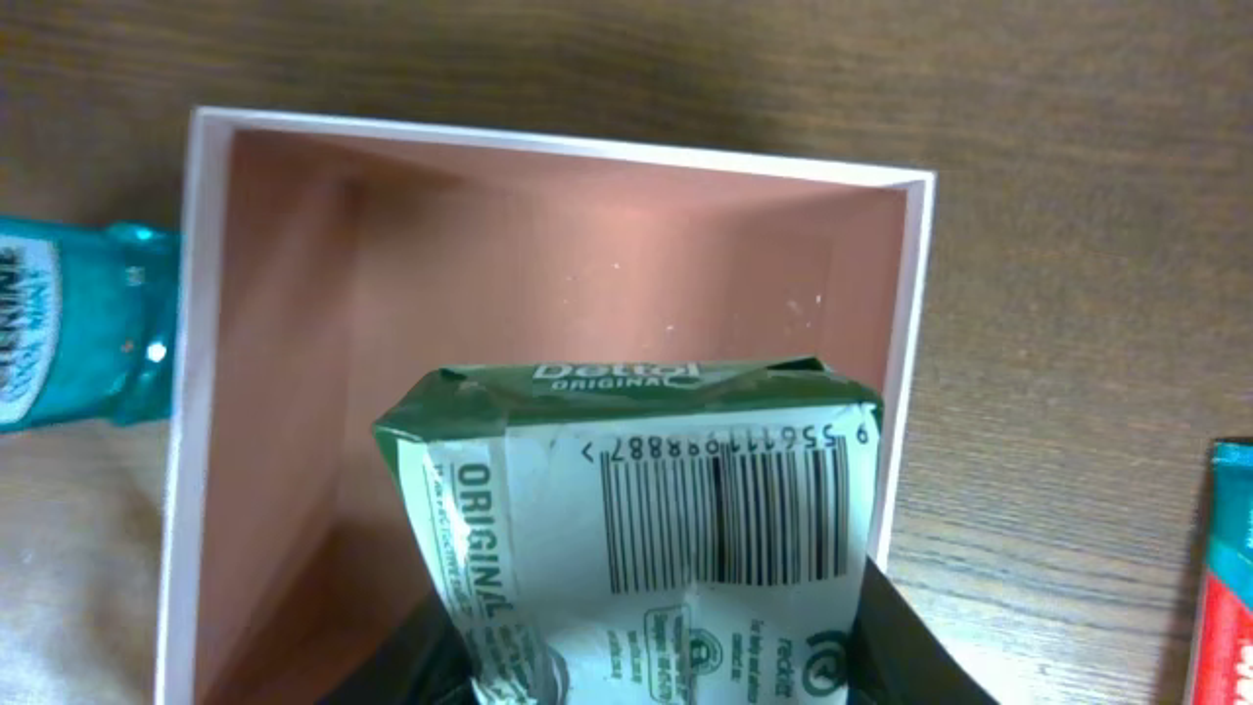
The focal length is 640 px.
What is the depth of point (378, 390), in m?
0.264
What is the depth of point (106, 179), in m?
0.270
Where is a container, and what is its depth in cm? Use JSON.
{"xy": [406, 247], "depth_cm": 26.0}
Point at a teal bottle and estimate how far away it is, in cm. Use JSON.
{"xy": [89, 281], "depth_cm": 20.6}
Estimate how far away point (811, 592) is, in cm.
6.6
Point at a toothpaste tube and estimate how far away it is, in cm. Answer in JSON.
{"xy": [1220, 629], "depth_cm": 23.1}
